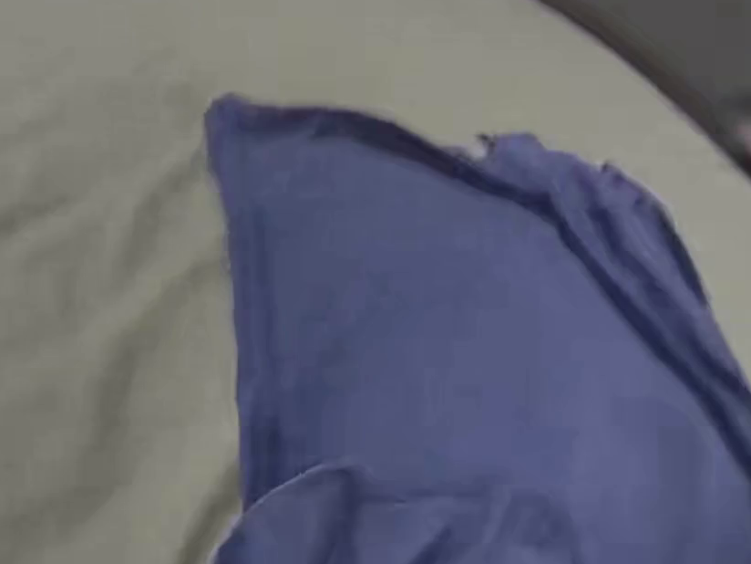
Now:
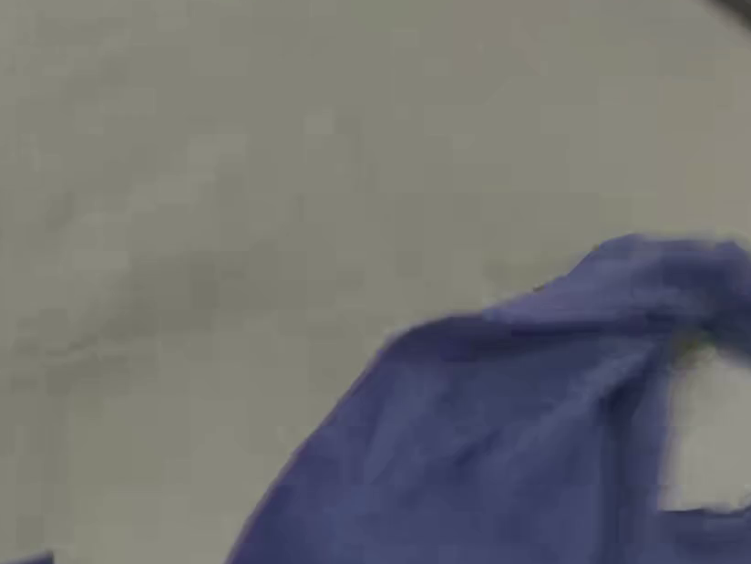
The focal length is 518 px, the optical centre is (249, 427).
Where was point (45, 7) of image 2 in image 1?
out of view
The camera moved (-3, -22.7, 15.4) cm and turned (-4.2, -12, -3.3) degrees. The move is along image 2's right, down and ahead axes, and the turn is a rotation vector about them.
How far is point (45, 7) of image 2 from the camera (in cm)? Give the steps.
In image 1: out of view, so can't triangulate
Estimated depth ~ 32.2 cm
